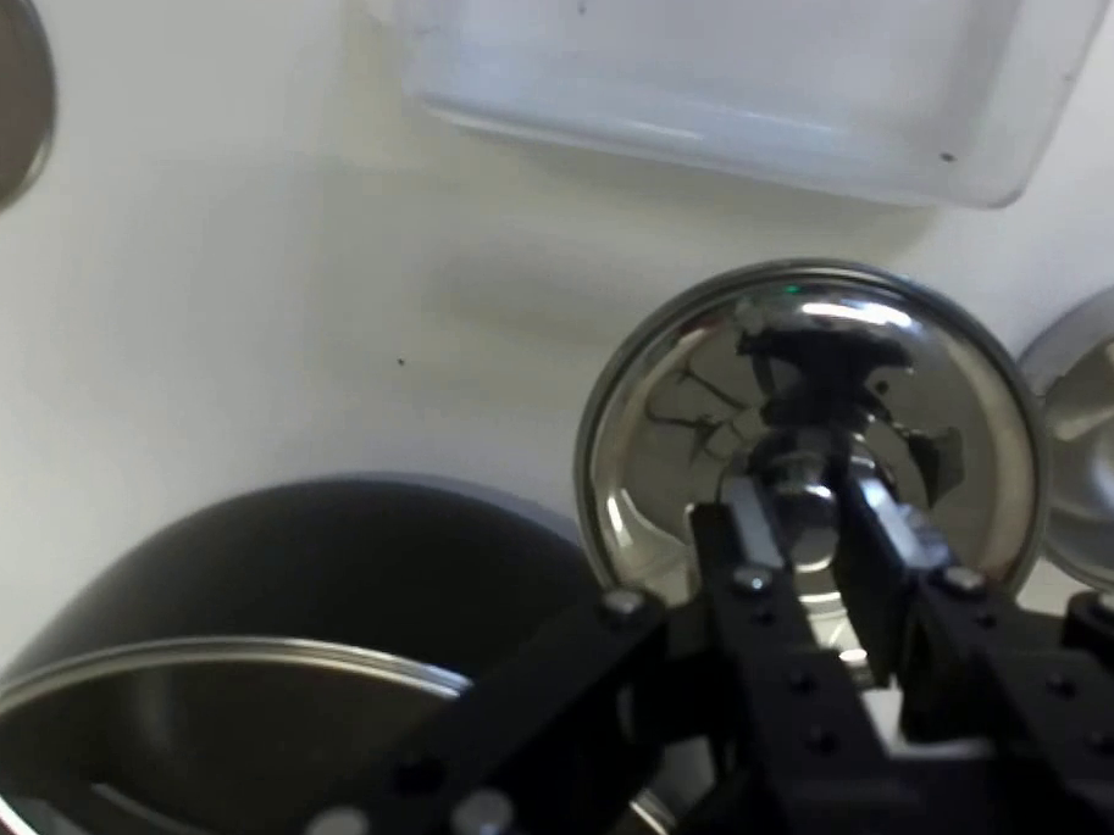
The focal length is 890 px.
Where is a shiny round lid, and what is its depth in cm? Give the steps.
Position in the image: (801, 349)
Edge pixels: (578, 438), (1037, 420)
Apparent span = √((1037 - 578)² + (438 - 420)²) = 459 px
True span ≈ 9.4 cm
Distance = focal length × true span / apparent span = 890 × 9.4 / 459 = 18.2 cm
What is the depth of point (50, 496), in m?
0.324
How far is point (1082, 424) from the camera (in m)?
0.282
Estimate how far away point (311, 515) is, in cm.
27.8
